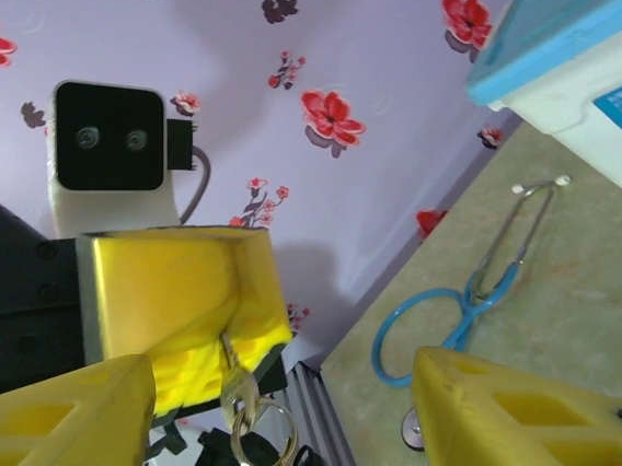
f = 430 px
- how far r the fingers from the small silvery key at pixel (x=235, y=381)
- 1.4 centimetres.
